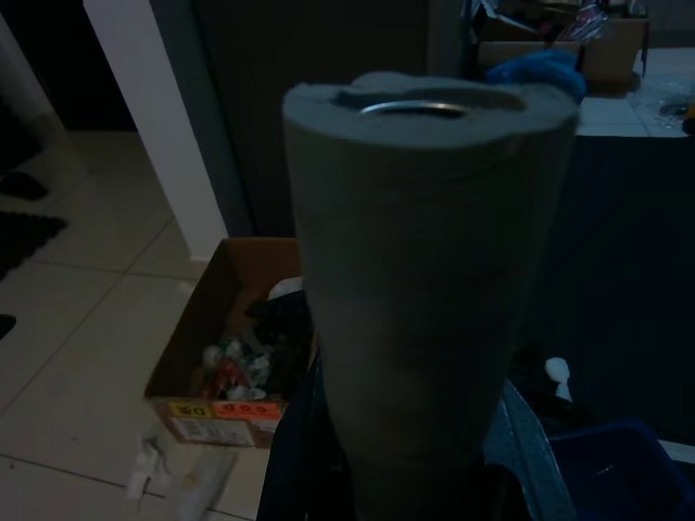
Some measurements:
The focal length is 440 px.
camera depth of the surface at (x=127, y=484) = 89.5 cm
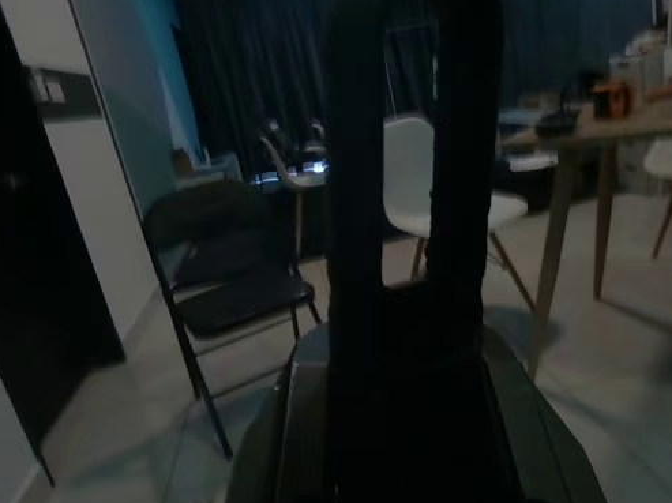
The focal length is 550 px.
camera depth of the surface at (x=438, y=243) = 7.9 cm
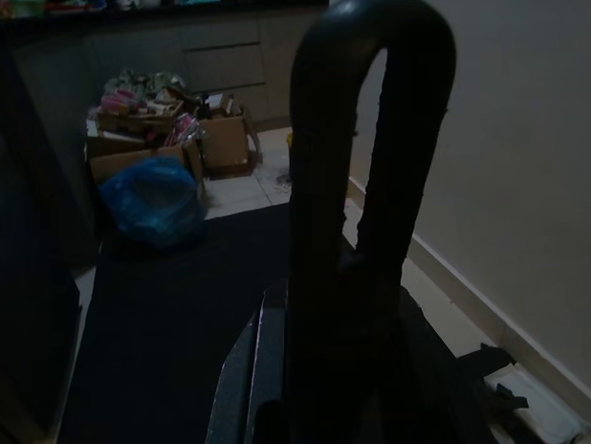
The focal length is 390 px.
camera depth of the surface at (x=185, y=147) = 158.4 cm
